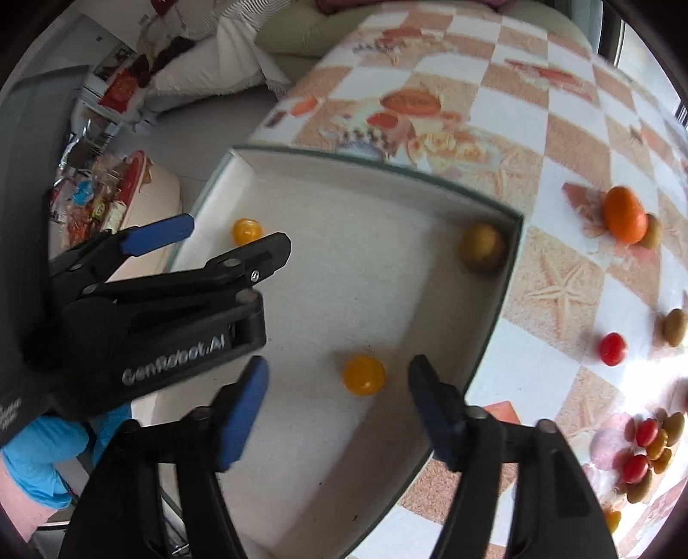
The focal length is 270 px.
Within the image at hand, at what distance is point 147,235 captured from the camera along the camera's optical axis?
13.1cm

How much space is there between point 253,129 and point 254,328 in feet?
4.513

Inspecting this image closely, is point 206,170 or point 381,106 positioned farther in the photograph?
point 206,170

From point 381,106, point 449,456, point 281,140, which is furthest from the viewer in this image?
point 281,140

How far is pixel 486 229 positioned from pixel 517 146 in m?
0.096

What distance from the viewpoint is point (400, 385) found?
0.439 feet

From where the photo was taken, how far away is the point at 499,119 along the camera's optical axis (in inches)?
5.67

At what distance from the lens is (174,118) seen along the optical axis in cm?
156.5

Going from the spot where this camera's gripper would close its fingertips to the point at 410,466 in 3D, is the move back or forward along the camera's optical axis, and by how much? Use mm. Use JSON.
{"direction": "back", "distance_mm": 22}

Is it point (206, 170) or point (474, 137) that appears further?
point (206, 170)

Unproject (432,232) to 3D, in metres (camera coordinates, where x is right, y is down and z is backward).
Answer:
(0.056, -0.036, -0.146)

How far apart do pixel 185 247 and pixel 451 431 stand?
0.673ft

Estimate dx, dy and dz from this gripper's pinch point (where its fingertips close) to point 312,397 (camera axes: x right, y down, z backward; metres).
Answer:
(-0.016, 0.024, -0.018)

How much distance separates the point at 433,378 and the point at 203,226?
19.2cm

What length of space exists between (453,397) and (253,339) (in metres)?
0.068

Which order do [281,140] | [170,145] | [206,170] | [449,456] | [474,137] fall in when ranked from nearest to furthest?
1. [449,456]
2. [474,137]
3. [281,140]
4. [206,170]
5. [170,145]

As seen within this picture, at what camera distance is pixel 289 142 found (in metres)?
0.204

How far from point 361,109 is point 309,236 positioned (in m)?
0.127

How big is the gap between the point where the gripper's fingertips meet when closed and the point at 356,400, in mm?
27

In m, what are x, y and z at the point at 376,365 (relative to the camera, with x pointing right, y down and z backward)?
(0.019, 0.035, -0.127)

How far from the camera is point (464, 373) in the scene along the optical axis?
0.354 feet

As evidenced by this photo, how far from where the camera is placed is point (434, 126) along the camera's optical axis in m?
0.161

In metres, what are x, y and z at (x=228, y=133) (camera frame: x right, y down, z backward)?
(-0.600, -0.877, -1.166)

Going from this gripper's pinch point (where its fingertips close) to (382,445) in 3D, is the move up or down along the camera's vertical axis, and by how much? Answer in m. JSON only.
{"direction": "down", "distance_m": 0.048}

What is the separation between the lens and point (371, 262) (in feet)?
0.505

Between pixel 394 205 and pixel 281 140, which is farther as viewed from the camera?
pixel 281 140

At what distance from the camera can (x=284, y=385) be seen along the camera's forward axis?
0.154 meters
